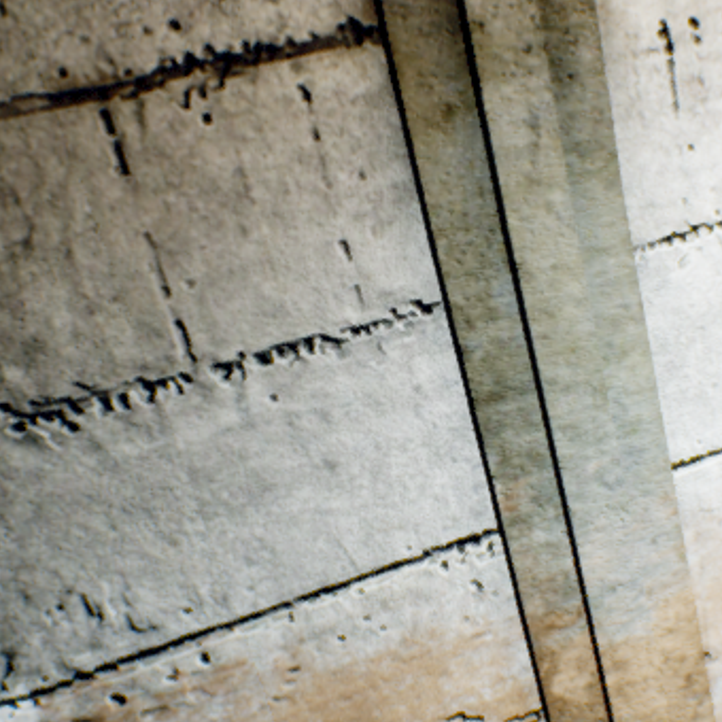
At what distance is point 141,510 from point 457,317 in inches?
18.2

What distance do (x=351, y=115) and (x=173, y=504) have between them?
527 mm

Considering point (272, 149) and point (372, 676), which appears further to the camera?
point (372, 676)

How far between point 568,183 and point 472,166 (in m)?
0.13

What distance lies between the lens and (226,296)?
0.85m

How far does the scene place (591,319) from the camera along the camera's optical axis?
846 millimetres

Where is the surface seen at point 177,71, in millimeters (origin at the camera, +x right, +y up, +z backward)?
(-199, 322, -782)

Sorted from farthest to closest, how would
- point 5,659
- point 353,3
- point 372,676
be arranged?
point 372,676
point 5,659
point 353,3

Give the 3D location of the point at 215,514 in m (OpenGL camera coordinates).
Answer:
(-0.18, -0.20, -0.89)

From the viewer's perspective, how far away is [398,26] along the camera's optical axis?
0.77 meters

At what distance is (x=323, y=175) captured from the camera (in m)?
0.83

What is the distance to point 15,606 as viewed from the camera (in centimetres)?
88

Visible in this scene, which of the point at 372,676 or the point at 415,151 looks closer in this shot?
the point at 415,151

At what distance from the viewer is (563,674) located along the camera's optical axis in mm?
964

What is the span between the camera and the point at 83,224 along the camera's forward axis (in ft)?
2.65

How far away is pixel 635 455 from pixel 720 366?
0.20m

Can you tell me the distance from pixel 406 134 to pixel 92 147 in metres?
0.35

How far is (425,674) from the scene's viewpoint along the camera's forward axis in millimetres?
976

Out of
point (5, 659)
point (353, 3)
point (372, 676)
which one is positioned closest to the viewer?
point (353, 3)

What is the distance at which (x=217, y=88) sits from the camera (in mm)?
793

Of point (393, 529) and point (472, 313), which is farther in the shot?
point (393, 529)

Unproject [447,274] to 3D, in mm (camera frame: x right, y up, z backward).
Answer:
(110, 107, -840)

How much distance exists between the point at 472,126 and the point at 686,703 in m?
0.92
